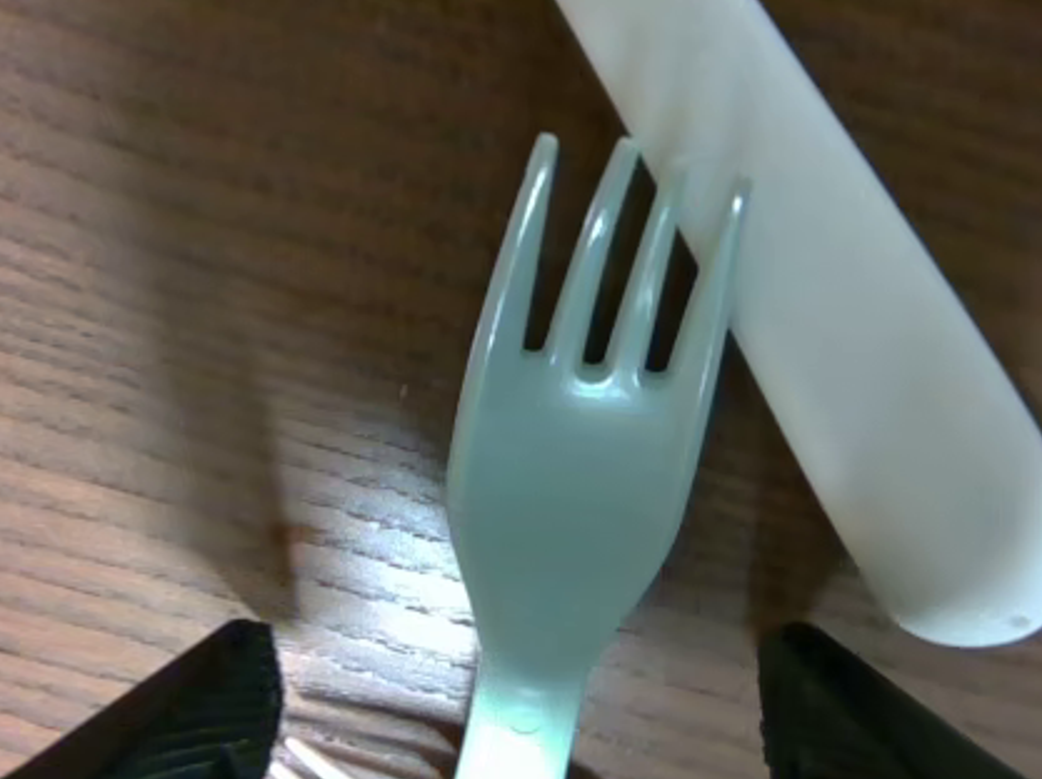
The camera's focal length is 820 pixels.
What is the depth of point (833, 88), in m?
0.075
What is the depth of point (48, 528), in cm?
9.9
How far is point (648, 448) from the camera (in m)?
0.083
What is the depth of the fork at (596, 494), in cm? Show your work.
Physical size ≈ 2.5 cm
Edge pixels: (450, 461), (680, 513)
Apparent size = √((680 - 450)² + (513 - 461)²) = 236 px
Distance = focal length × physical size / apparent size = 820 × 2.5 / 236 = 8.7 cm
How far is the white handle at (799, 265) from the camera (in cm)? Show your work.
Physical size ≈ 1.7 cm
Edge pixels: (737, 301), (898, 211)
Apparent size = √((898 - 737)² + (301 - 211)²) = 184 px
Distance = focal length × physical size / apparent size = 820 × 1.7 / 184 = 7.6 cm
